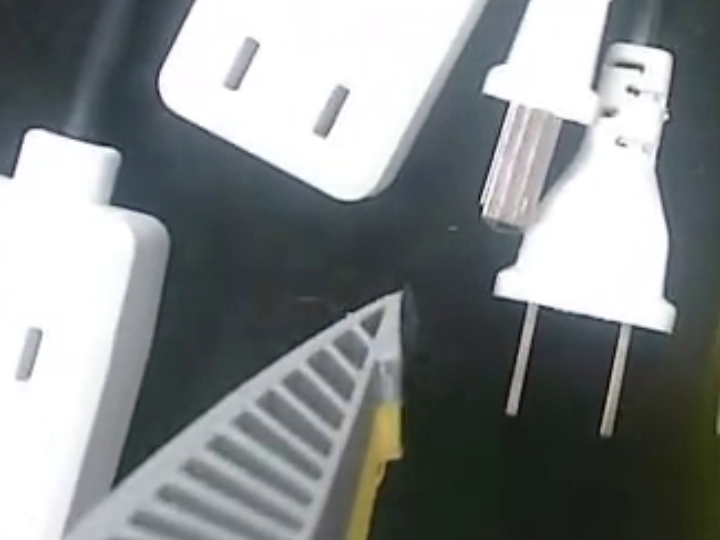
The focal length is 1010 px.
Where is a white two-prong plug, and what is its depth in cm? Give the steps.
Location: (592, 257)
Opposite edges: (523, 239), (667, 238)
Size in the image = sqrt((667 - 523)^2 + (239 - 238)^2) = 144 px
Physical size ≈ 1.9 cm
Depth = focal length * physical size / size in the image = 1010 * 1.9 / 144 = 13.3 cm
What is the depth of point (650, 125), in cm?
13.2
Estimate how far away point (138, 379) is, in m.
0.14
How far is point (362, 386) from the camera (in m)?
0.11
